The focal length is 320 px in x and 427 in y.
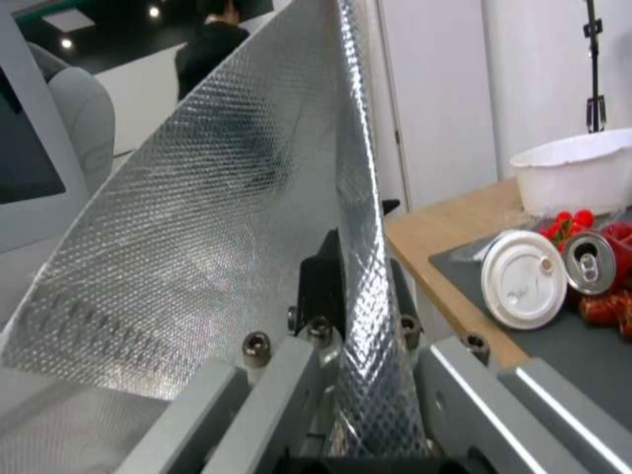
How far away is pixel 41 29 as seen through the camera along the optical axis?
3.623 metres

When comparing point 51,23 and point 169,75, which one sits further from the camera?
point 51,23

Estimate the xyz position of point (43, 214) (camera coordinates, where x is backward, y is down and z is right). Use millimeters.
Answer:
(-280, -16, -243)

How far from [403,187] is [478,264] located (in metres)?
0.836

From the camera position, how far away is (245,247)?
17.0 centimetres

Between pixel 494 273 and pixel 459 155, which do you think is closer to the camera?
pixel 494 273

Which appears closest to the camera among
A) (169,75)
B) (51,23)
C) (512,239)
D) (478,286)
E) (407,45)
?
(512,239)

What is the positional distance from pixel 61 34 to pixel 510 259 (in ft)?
16.851

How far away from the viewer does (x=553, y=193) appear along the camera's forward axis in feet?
1.924

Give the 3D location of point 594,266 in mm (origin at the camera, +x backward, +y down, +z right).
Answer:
(-335, 22, 292)

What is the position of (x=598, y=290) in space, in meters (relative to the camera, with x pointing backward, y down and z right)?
(-0.333, 0.041, 0.295)

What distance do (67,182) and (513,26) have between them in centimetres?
135.1

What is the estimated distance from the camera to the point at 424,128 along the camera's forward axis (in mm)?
1287

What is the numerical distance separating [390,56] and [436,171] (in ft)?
1.282

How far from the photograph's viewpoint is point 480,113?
1.296 meters

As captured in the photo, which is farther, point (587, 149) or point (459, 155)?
point (459, 155)

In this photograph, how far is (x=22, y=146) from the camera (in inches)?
10.83

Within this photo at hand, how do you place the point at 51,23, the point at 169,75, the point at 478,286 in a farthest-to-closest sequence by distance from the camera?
the point at 51,23, the point at 169,75, the point at 478,286

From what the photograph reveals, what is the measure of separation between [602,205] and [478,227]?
20.3 cm

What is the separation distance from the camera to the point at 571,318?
0.365 meters

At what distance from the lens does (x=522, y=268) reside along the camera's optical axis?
358 mm

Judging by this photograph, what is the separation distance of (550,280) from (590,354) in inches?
2.51

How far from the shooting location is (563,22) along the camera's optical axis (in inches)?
36.51
